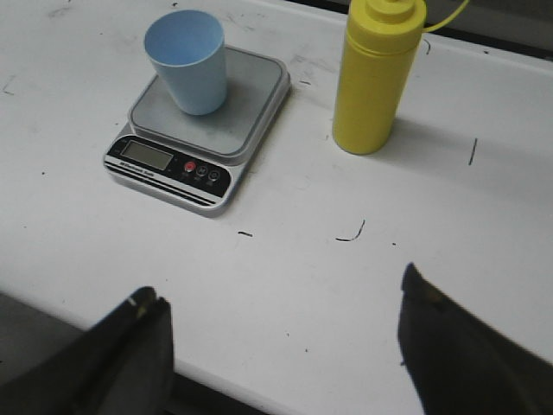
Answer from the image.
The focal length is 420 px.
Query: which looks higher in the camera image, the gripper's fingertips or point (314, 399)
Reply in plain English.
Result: In the camera image, the gripper's fingertips appear higher than point (314, 399).
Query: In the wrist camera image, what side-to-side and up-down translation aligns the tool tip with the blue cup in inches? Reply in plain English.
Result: For the TCP to aim directly at the blue cup, the required in-plane correction is 3.8 inches to the left and 2.6 inches up.
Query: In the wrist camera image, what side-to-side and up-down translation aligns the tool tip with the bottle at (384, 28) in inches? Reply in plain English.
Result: For the TCP to aim directly at the bottle, the required in-plane correction is 3.2 inches to the right and 3.0 inches up.
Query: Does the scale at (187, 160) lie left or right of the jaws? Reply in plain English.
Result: With respect to the fingers, the scale is located on the left.
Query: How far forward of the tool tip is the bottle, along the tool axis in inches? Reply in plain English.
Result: The forward offset of the bottle from the gripper's fingertips along the tool axis is 10.1 inches.
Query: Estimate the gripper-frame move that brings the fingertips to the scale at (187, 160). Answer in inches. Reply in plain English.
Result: Measured from the fingertips in the gripper's own frame, the scale at (187, 160) lies 3.9 inches to the left, 2.0 inches down and 13.3 inches forward.
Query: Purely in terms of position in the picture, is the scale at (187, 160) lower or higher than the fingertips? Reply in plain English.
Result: The scale at (187, 160) is higher in the picture.
